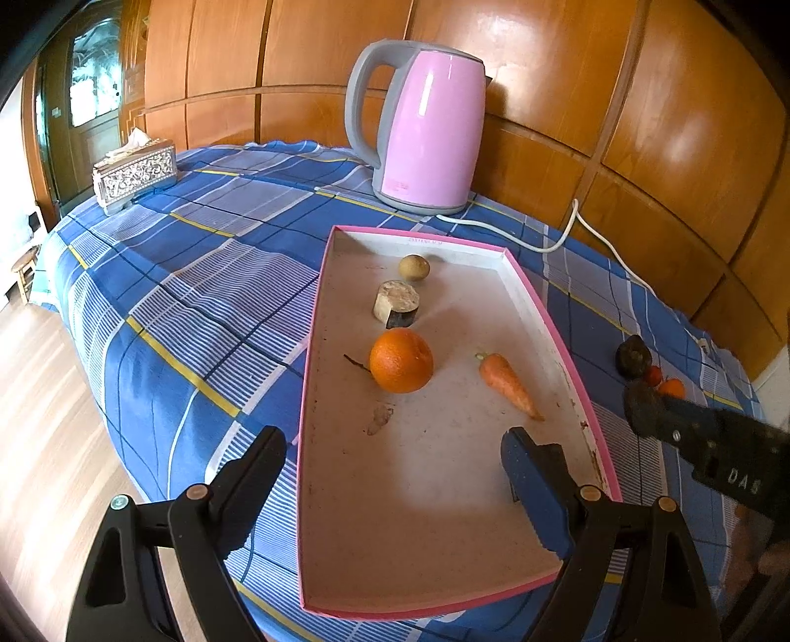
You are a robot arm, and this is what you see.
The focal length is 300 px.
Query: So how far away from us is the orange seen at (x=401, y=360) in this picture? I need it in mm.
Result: Depth: 172 mm.
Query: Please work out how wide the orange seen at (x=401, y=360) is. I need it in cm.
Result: Roughly 3.9 cm.
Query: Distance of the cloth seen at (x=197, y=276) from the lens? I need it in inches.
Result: That's 9.6 in.
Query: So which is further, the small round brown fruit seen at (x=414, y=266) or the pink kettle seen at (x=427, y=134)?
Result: Farther: the pink kettle
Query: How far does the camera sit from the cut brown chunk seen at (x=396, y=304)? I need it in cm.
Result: Approximately 22.0 cm.
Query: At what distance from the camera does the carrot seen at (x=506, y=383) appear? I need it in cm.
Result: 19.7 cm or so.
